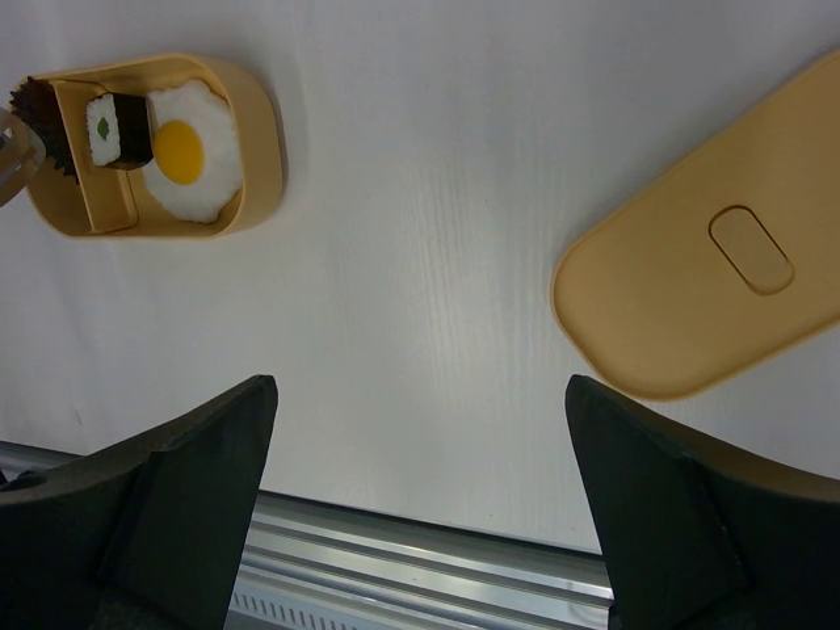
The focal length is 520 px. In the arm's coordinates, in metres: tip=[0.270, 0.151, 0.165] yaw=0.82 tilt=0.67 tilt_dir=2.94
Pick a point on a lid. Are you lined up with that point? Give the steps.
Lid: at (710, 274)
Going straight down, the gripper lands at: (528, 274)
Offset right in the picture ~ 0.089 m
Offset up in the picture ~ 0.008 m
Picture right, in the arm's axes = (cos(yaw), sin(yaw)) = (cos(0.82), sin(0.82)) = (0.682, 0.731)
Picture up, in the arm's axes = (-sin(yaw), cos(yaw)) = (-0.731, 0.682)
Move = offset right * picture right + offset up * picture up = 0.089 * (0.682, 0.731) + 0.008 * (-0.731, 0.682) = (0.055, 0.071) m
Target = tip + move = (0.270, 0.151) + (0.055, 0.071) = (0.325, 0.222) m
Distance to move = sqrt(0.055**2 + 0.071**2) = 0.090 m
Lined up (within 0.02 m)? 0.090 >= 0.02, so no
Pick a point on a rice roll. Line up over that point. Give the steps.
Rice roll: at (118, 117)
Going straight down, the gripper lands at: (528, 274)
Offset right in the picture ~ -0.246 m
Offset up in the picture ~ 0.089 m
Picture right, in the arm's axes = (cos(yaw), sin(yaw)) = (cos(0.82), sin(0.82)) = (0.682, 0.731)
Picture up, in the arm's axes = (-sin(yaw), cos(yaw)) = (-0.731, 0.682)
Move = offset right * picture right + offset up * picture up = -0.246 * (0.682, 0.731) + 0.089 * (-0.731, 0.682) = (-0.233, -0.119) m
Target = tip + move = (0.270, 0.151) + (-0.233, -0.119) = (0.037, 0.032) m
Distance to move = sqrt((-0.233)**2 + (-0.119)**2) = 0.262 m
Already lined up (within 0.02 m)? 0.262 >= 0.02, so no
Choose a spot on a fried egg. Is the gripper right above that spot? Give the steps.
Fried egg: at (193, 173)
Going straight down, the gripper lands at: (528, 274)
Offset right in the picture ~ -0.215 m
Offset up in the picture ~ 0.054 m
Picture right, in the arm's axes = (cos(yaw), sin(yaw)) = (cos(0.82), sin(0.82)) = (0.682, 0.731)
Picture up, in the arm's axes = (-sin(yaw), cos(yaw)) = (-0.731, 0.682)
Move = offset right * picture right + offset up * picture up = -0.215 * (0.682, 0.731) + 0.054 * (-0.731, 0.682) = (-0.186, -0.120) m
Target = tip + move = (0.270, 0.151) + (-0.186, -0.120) = (0.084, 0.031) m
Distance to move = sqrt((-0.186)**2 + (-0.120)**2) = 0.221 m
Lined up (within 0.02 m)? 0.221 >= 0.02, so no
